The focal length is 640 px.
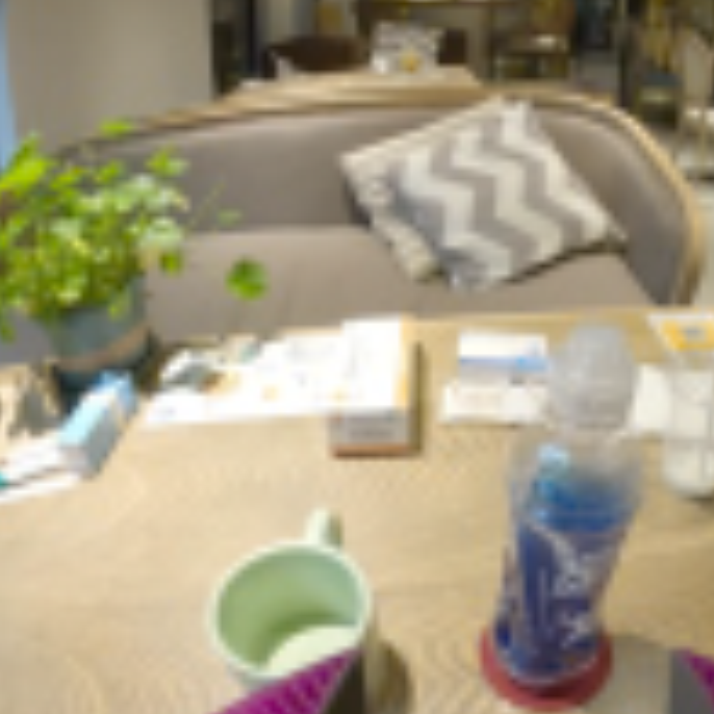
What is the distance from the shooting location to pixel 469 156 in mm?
1371

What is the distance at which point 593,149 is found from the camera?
1402mm

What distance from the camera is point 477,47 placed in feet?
14.555

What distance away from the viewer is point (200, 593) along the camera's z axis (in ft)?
1.515

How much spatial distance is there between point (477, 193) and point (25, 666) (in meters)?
1.214

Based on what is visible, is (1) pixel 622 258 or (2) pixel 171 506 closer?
(2) pixel 171 506

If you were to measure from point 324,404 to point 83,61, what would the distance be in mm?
2153

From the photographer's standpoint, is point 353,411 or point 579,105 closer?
point 353,411

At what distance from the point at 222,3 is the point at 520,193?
3.226 m

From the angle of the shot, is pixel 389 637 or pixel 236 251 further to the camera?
pixel 236 251

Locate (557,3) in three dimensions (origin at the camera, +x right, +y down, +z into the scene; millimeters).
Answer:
(1683, -3465, 5242)

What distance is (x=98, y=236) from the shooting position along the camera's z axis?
0.627 meters

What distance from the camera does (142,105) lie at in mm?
2634

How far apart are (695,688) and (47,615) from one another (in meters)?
0.503

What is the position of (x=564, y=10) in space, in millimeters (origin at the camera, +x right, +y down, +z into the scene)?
(1763, -3403, 5264)

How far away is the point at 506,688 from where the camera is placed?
35.4 cm

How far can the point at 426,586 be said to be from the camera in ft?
1.452

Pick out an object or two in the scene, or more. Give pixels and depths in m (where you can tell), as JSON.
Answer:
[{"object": "patterned cushion", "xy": [477, 207], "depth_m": 1.325}, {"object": "red coaster", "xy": [550, 695], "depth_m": 0.344}, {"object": "potted green plant", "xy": [61, 251], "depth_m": 0.605}, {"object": "clear plastic water bottle", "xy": [571, 535]}, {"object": "green cup", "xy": [295, 615], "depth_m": 0.403}, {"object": "grey sofa", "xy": [258, 273], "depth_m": 0.726}]
